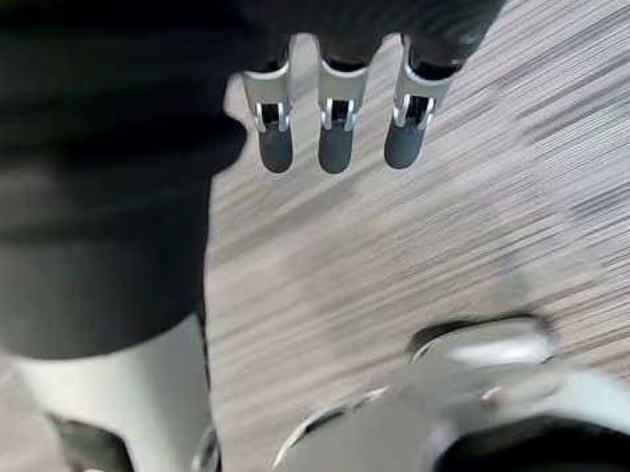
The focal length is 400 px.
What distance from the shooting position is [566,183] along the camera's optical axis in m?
0.482

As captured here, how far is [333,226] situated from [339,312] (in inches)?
4.96

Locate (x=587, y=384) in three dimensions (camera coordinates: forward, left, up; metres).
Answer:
(0.178, -0.122, -0.067)

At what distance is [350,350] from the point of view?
1.897 ft

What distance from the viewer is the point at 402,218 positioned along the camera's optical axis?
53.9 centimetres

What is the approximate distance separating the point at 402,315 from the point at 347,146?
1.371 ft

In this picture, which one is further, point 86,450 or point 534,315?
point 534,315

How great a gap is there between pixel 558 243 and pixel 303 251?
32.4 centimetres

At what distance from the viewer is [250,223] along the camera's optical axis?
610 millimetres

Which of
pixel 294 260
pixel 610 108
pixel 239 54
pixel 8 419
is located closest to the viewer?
pixel 239 54

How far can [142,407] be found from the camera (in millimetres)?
62

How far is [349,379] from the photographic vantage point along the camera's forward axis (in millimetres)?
582

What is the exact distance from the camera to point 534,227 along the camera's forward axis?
49.5cm

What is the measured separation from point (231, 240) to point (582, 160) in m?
0.471

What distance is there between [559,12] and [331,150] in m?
0.454

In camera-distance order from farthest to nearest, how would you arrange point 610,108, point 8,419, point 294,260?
point 8,419, point 294,260, point 610,108

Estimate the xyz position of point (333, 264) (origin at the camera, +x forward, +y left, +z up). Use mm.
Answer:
(574, -26, -42)

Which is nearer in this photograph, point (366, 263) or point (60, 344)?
point (60, 344)

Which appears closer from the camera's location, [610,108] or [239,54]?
[239,54]

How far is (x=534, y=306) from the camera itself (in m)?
0.501

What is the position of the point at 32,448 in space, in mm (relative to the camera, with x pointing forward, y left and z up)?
(785, 578, -436)

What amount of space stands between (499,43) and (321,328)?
0.429 m

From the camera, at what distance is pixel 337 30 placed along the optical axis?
0.065 metres
